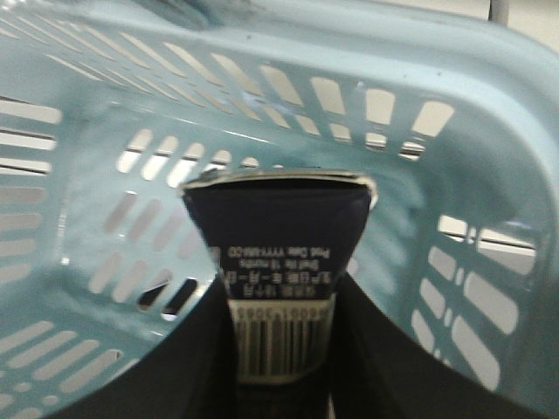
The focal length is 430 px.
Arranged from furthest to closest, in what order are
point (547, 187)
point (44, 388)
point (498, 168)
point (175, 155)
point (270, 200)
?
point (175, 155) → point (44, 388) → point (498, 168) → point (547, 187) → point (270, 200)

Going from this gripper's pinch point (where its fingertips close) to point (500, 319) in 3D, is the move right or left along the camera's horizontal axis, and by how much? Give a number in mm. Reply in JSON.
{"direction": "right", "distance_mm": 66}

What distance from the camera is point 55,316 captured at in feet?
0.96

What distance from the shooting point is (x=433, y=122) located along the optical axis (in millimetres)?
146

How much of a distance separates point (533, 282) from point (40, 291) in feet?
0.95

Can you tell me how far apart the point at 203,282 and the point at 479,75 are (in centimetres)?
22.3

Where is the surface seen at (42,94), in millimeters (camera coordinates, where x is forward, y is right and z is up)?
(257, -140, 60)

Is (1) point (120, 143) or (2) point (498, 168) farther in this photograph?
(1) point (120, 143)

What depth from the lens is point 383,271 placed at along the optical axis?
10.27 inches

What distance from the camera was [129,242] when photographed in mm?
299

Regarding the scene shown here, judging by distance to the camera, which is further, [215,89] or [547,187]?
[215,89]

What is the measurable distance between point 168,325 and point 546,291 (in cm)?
23.2

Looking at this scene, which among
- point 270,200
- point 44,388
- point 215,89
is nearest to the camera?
point 270,200

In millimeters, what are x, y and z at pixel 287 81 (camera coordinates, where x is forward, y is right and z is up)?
(150, 3, 40)

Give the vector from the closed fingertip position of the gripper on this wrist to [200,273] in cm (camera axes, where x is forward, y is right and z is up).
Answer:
(16.8, -5.2, -2.2)

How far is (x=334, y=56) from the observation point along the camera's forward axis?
11.8 centimetres

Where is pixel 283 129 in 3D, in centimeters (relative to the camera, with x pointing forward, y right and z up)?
(26.0, 0.3, 4.0)

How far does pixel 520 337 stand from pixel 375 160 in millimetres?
147

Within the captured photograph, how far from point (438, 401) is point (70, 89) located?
0.27 m

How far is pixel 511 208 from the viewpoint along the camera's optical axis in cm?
13.5

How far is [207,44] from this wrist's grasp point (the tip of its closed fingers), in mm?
82

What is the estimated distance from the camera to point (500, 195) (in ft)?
0.47

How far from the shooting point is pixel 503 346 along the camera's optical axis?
125 millimetres

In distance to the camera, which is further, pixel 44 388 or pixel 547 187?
pixel 44 388

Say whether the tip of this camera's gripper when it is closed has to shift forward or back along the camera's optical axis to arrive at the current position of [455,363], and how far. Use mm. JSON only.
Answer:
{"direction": "forward", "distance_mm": 49}

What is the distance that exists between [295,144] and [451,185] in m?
0.10

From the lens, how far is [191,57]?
0.517 ft
